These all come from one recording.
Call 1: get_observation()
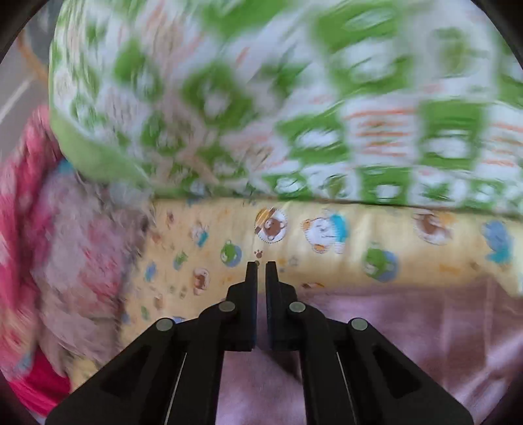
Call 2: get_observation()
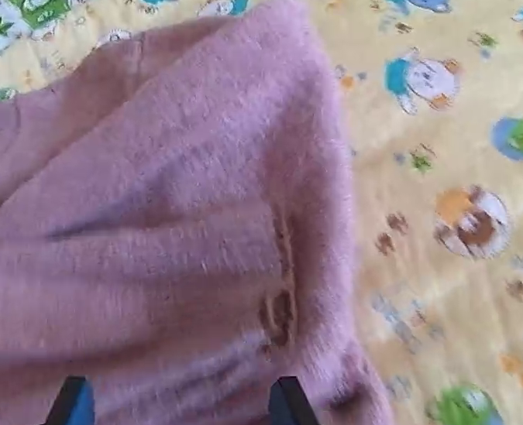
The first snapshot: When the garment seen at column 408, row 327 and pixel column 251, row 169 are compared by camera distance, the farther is pixel column 251, row 169.
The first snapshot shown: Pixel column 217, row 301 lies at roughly 193 mm from the camera.
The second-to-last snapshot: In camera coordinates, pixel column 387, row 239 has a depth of 130 mm.
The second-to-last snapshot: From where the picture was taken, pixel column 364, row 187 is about 151 mm away.
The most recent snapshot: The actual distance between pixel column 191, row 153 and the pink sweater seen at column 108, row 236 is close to 51 mm.
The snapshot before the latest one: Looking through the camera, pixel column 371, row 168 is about 135 mm away.
